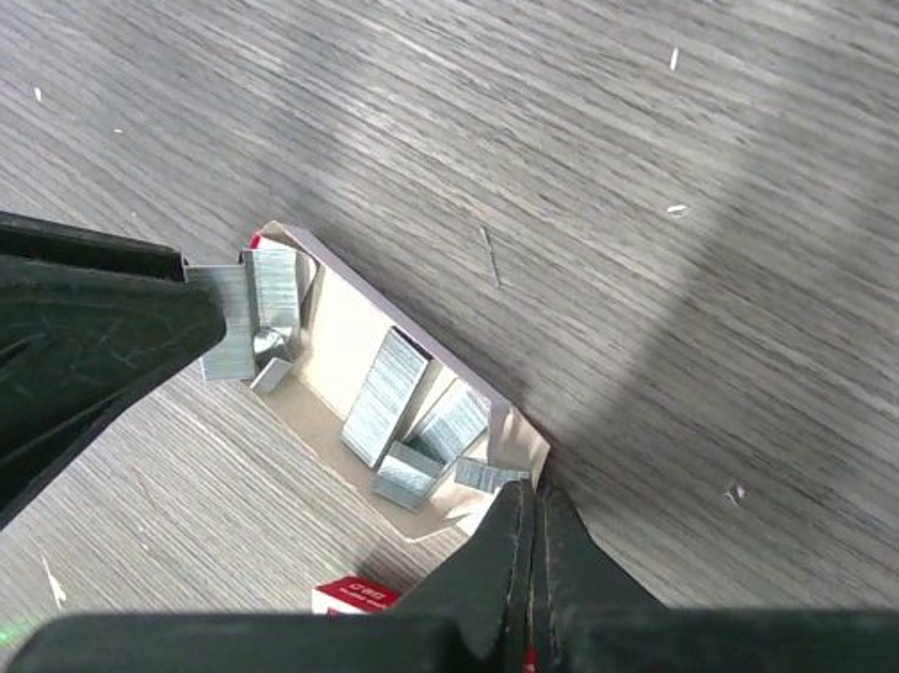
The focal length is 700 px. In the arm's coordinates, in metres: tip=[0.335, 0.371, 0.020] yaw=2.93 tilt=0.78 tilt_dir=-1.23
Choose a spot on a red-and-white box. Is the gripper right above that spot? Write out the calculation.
Red-and-white box: pixel (349, 595)
Spot straight below the gripper: (547, 490)
Gap right in the image ≈ -0.051 m
Gap up in the image ≈ -0.033 m
Image right, in the arm's axes = (cos(yaw), sin(yaw)) = (cos(2.93), sin(2.93)) = (-0.978, 0.210)
Image up, in the arm's axes = (-sin(yaw), cos(yaw)) = (-0.210, -0.978)
Move = gap right * image right + gap up * image up = -0.051 * (-0.978, 0.210) + (-0.033) * (-0.210, -0.978) = (0.057, 0.022) m
Target = tip + move = (0.335, 0.371) + (0.057, 0.022) = (0.392, 0.393) m
Distance to move = sqrt(0.057^2 + 0.022^2) = 0.061 m
Lined up (within 0.02 m)? 0.061 >= 0.02, so no
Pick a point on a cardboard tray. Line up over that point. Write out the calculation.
Cardboard tray: pixel (349, 317)
Spot straight below the gripper: (547, 490)
Gap right in the image ≈ -0.050 m
Gap up in the image ≈ 0.037 m
Image right, in the arm's axes = (cos(yaw), sin(yaw)) = (cos(2.93), sin(2.93)) = (-0.978, 0.210)
Image up, in the arm's axes = (-sin(yaw), cos(yaw)) = (-0.210, -0.978)
Move = gap right * image right + gap up * image up = -0.050 * (-0.978, 0.210) + 0.037 * (-0.210, -0.978) = (0.041, -0.047) m
Target = tip + move = (0.335, 0.371) + (0.041, -0.047) = (0.376, 0.324) m
Distance to move = sqrt(0.041^2 + (-0.047)^2) = 0.062 m
Lined up to begin with (within 0.02 m)? 0.062 >= 0.02, so no
